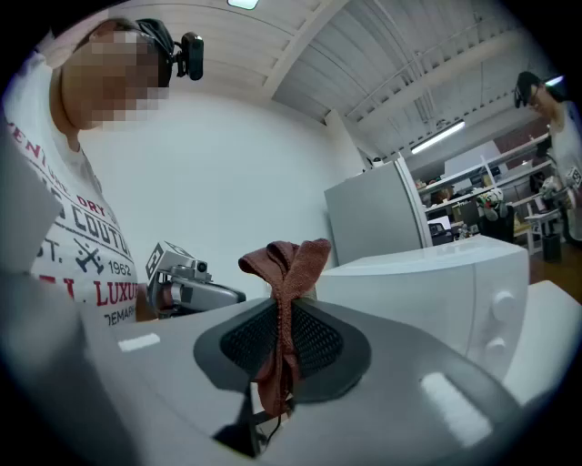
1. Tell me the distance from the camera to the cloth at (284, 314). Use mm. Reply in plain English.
Maybe 96 millimeters.
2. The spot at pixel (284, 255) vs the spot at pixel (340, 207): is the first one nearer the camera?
Yep
